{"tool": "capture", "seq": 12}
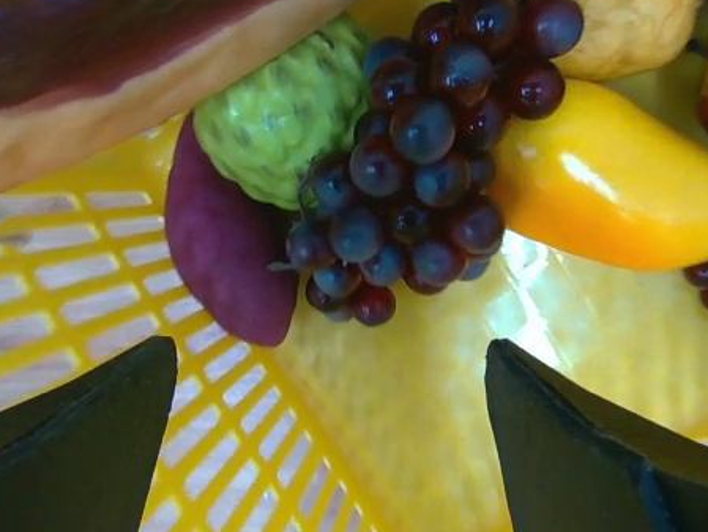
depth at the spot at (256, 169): 23 centimeters
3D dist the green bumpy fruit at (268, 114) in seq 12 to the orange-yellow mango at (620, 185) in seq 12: 12 centimeters
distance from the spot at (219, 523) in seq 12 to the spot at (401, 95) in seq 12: 16 centimeters
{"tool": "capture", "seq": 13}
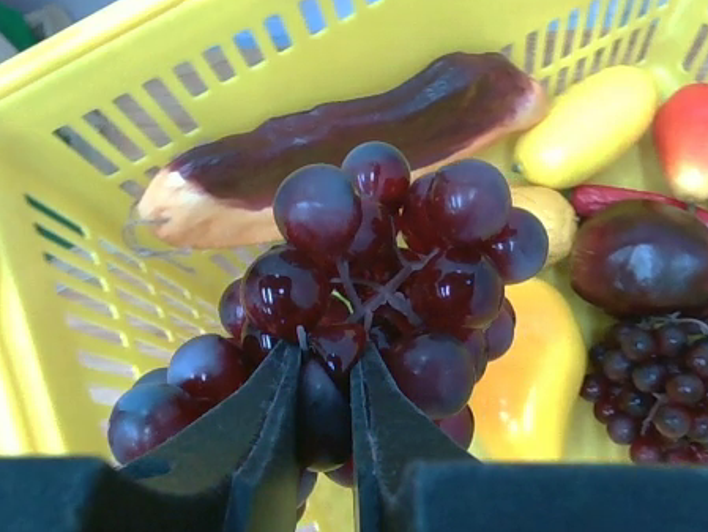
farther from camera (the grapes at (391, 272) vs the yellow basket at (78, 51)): the yellow basket
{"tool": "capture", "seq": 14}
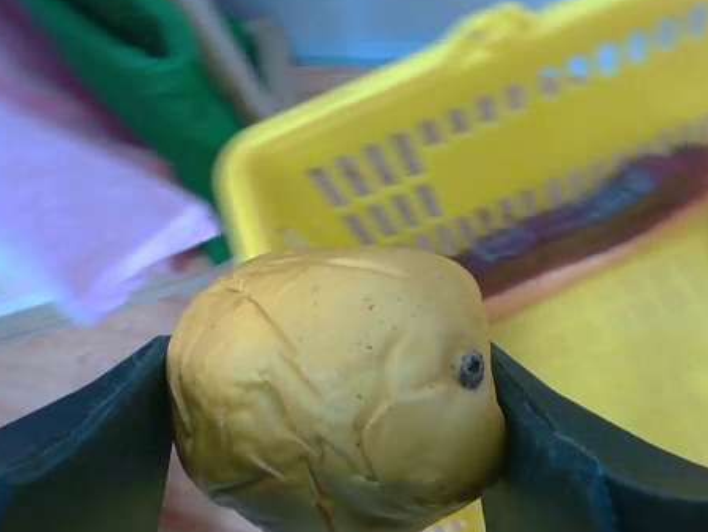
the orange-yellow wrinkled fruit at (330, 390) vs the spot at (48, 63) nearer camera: the orange-yellow wrinkled fruit at (330, 390)
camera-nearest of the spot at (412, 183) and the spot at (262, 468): the spot at (262, 468)
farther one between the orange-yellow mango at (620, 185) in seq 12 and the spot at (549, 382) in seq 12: the orange-yellow mango at (620, 185) in seq 12
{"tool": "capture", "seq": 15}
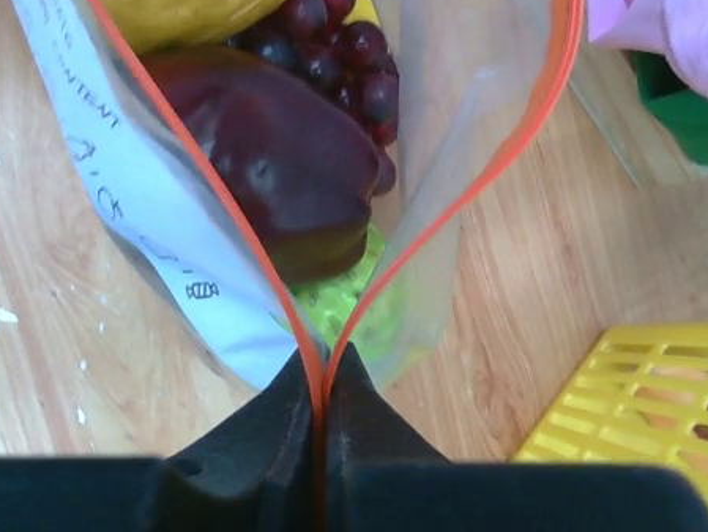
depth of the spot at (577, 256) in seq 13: 38 centimeters
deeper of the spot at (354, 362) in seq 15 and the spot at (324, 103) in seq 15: the spot at (324, 103) in seq 15
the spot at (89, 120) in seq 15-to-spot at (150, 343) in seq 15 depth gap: 18 centimeters
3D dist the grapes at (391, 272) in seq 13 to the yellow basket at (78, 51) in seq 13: 18 centimeters
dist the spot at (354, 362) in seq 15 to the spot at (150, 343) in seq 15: 22 centimeters
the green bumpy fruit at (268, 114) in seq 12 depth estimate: 22 centimeters
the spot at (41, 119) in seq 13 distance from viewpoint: 26 centimeters
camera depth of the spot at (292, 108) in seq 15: 17 centimeters
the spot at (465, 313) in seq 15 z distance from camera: 38 centimeters
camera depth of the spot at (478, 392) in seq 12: 30 centimeters
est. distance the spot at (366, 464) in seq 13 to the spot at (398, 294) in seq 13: 7 centimeters
